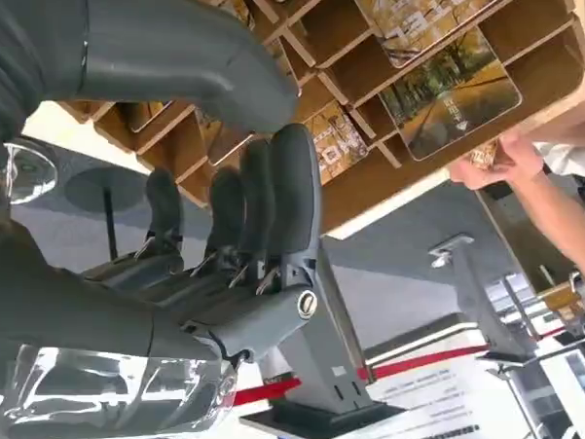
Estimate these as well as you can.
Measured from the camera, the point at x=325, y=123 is 22.4 centimeters away.
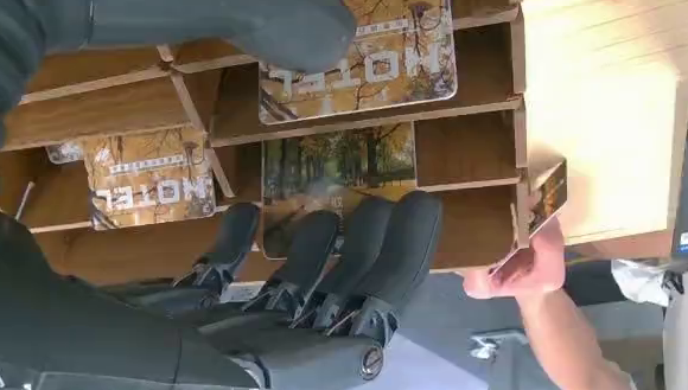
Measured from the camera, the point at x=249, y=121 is 16.1 centimeters away.
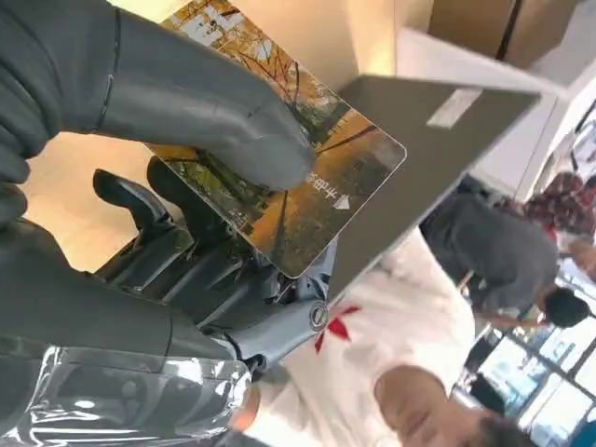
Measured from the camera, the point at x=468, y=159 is 32.3 centimeters away.
